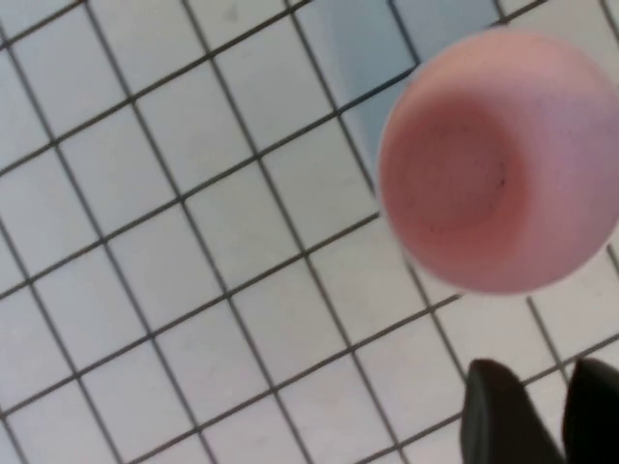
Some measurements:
### 200 mm: is the surface at (247, 138) farther than that from the camera? (Y/N)
Y

### Locate the cup and estimate the distance from the camera (millimetres).
(498, 160), 256 mm

